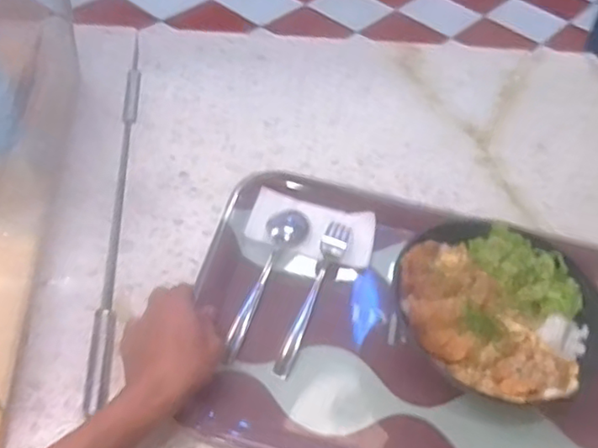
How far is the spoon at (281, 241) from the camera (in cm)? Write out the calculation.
Edge pixels: (306, 218), (225, 357)
True size parallel to the image plane ~ 15.6 cm
Apparent size = sqrt((306 - 225)**2 + (357 - 218)**2) = 161 px
Focal length ~ 620 px
Depth = focal length * true size / apparent size = 620 * 15.6 / 161 = 60.1 cm
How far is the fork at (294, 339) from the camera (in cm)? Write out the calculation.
Edge pixels: (343, 224), (276, 375)
True size parallel to the image plane ~ 15.8 cm
Apparent size = sqrt((343 - 276)**2 + (375 - 224)**2) = 165 px
Depth = focal length * true size / apparent size = 620 * 15.8 / 165 = 59.4 cm
